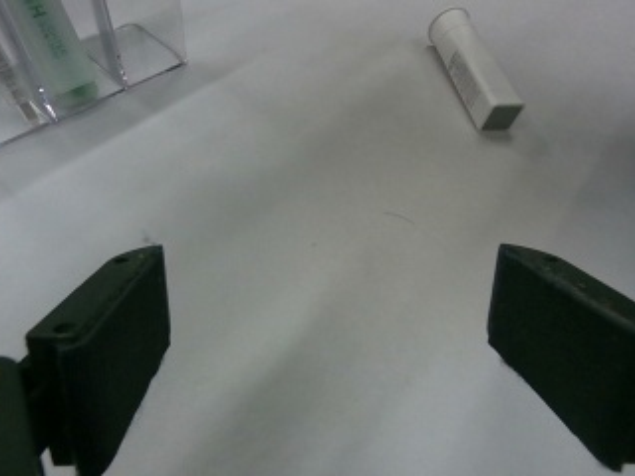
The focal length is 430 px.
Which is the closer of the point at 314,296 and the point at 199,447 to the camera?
the point at 199,447

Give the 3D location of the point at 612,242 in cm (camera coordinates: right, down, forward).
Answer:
(14.0, 0.2, 21.1)

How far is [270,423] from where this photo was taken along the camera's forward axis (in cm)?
14.3

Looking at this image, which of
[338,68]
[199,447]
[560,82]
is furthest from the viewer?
[560,82]

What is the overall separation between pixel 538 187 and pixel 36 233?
23.9 cm

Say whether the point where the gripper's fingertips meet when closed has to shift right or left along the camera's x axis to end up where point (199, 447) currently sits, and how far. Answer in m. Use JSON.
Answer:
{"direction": "left", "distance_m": 0.042}

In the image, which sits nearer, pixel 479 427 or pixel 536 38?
pixel 479 427

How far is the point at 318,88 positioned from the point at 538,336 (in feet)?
0.668

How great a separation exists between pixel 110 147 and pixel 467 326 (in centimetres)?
18.3

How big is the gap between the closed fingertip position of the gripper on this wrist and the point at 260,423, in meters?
0.066

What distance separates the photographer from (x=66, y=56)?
7.57 inches

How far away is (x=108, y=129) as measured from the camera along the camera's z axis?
0.698ft

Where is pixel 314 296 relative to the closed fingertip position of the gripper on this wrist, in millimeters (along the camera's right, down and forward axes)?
(-5, 16, 60)

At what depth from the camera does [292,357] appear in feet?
0.516

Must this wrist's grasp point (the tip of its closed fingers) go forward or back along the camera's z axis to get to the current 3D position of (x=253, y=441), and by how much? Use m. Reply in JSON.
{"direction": "forward", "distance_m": 0.026}

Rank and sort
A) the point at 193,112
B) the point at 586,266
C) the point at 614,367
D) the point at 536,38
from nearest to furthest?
1. the point at 614,367
2. the point at 586,266
3. the point at 193,112
4. the point at 536,38

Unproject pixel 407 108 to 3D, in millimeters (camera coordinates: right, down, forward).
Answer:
(52, -75, 253)

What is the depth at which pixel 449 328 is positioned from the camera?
17.3 centimetres

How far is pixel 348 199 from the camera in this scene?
0.206m

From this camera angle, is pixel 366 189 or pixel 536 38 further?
pixel 536 38

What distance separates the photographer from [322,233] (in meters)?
0.192

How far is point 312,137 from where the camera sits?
228 millimetres

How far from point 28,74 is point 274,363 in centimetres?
16.6

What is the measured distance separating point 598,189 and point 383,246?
128 millimetres

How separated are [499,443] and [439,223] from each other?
0.095m

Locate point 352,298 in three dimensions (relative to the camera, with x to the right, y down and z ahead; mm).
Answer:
(14, 24, 175)

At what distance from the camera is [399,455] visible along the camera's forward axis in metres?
0.143
